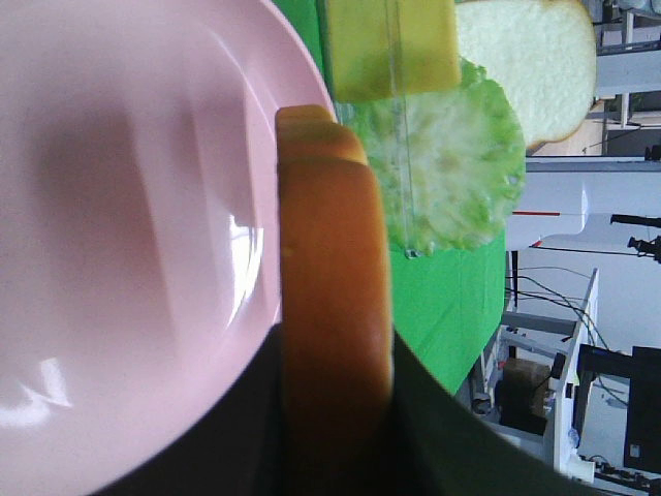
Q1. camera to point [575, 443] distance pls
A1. 1.95 m

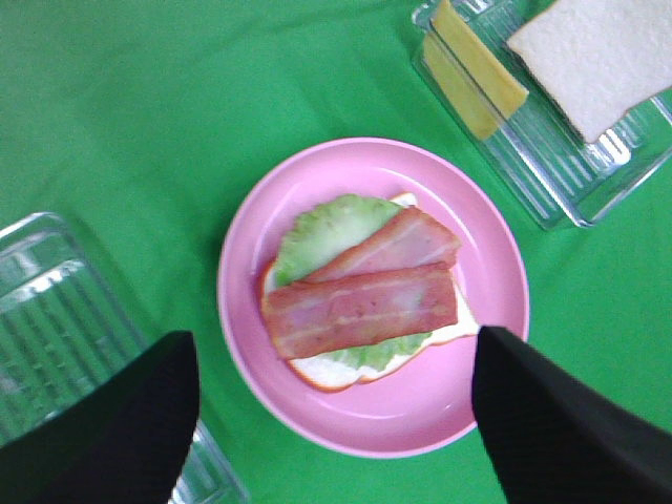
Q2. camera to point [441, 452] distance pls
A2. 0.35 m

